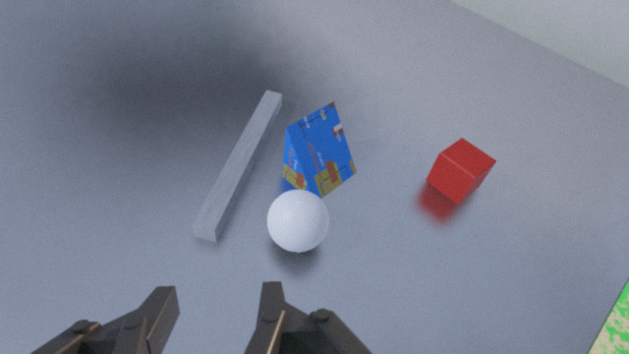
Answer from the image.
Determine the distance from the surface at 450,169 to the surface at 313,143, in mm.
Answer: 115
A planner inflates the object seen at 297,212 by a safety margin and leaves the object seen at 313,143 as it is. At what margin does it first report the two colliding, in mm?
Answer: 20
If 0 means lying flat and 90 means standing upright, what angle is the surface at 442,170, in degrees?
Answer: 90
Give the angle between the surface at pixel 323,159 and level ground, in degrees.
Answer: 54
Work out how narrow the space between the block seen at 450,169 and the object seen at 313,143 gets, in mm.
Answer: 62
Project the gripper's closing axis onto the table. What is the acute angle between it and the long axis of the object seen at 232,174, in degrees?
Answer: 75
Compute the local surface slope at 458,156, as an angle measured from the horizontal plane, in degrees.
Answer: 0
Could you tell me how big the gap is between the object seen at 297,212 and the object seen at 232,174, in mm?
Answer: 32
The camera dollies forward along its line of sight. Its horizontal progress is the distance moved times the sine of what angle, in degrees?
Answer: 43
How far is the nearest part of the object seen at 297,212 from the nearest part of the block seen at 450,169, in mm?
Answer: 112
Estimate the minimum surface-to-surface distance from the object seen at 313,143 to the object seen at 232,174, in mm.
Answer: 26
